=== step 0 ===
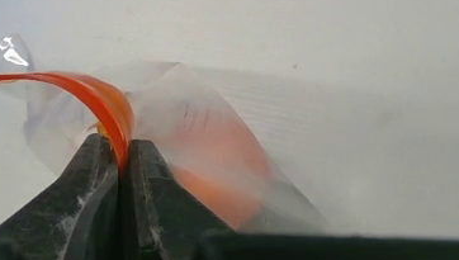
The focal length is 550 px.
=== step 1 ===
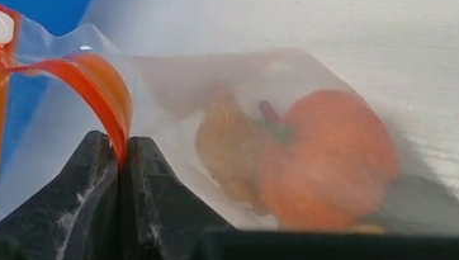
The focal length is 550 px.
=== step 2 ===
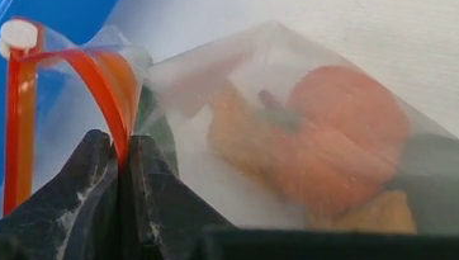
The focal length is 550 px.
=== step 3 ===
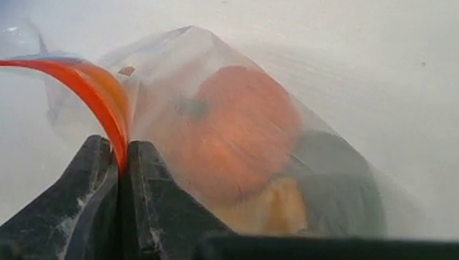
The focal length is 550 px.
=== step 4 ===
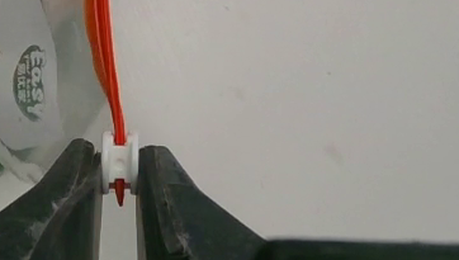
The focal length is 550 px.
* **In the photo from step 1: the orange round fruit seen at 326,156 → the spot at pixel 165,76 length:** 14 centimetres
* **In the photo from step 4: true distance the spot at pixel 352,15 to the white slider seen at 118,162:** 45 centimetres
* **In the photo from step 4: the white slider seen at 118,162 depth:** 13 centimetres
